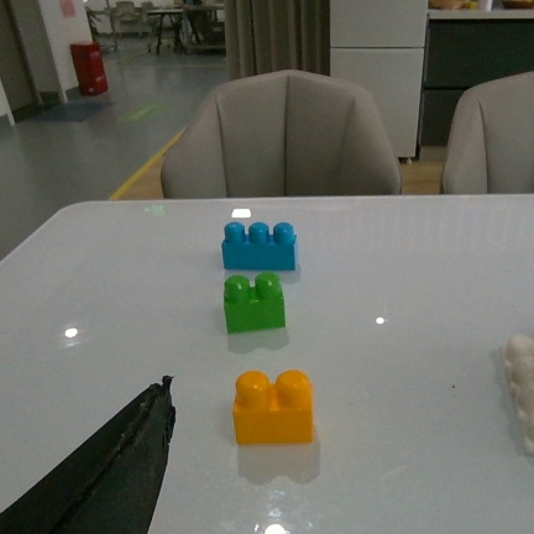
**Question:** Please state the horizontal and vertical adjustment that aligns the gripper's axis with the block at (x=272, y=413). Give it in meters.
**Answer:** 0.042 meters left; 0.218 meters down.

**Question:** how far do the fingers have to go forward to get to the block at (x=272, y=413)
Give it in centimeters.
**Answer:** Approx. 20.0 centimeters.

